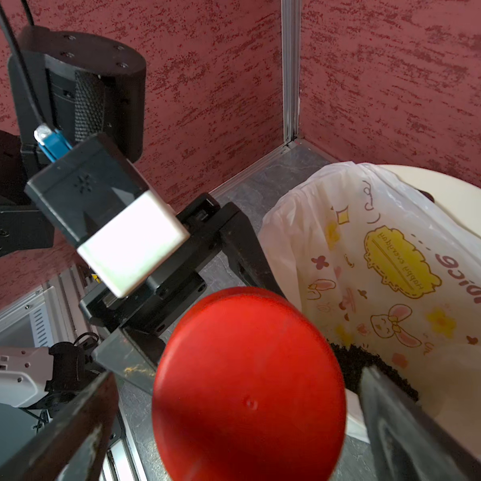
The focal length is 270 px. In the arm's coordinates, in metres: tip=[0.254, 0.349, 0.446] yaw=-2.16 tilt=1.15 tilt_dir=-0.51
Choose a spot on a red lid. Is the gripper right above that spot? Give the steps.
Red lid: at (249, 393)
Where the gripper would land: (237, 389)
Offset right in the image ≈ 0.005 m
Offset up in the image ≈ -0.002 m
Image right, in the arm's axes = (cos(yaw), sin(yaw)) = (cos(-2.16), sin(-2.16)) = (-0.556, -0.831)
Image up, in the arm's axes = (-sin(yaw), cos(yaw)) = (0.831, -0.556)
Move = offset right × image right + offset up × image up = 0.005 × (-0.556, -0.831) + (-0.002) × (0.831, -0.556) = (-0.004, -0.003) m
New position = tip + move = (0.254, 0.349) + (-0.004, -0.003) = (0.250, 0.346) m
Length of the move = √((-0.004)² + (-0.003)²) = 0.005 m
Lined up (within 0.02 m)? 0.005 < 0.02, so yes
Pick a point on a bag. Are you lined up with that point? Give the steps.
Bag: at (405, 287)
Where the gripper would land: (237, 389)
Offset right in the image ≈ 0.184 m
Offset up in the image ≈ 0.159 m
Image right, in the arm's axes = (cos(yaw), sin(yaw)) = (cos(-2.16), sin(-2.16)) = (-0.556, -0.831)
Image up, in the arm's axes = (-sin(yaw), cos(yaw)) = (0.831, -0.556)
Move = offset right × image right + offset up × image up = 0.184 × (-0.556, -0.831) + 0.159 × (0.831, -0.556) = (0.030, -0.241) m
New position = tip + move = (0.254, 0.349) + (0.030, -0.241) = (0.284, 0.108) m
Length of the move = √(0.030² + (-0.241)²) = 0.243 m
Lined up (within 0.02 m)? 0.243 ≥ 0.02, so no
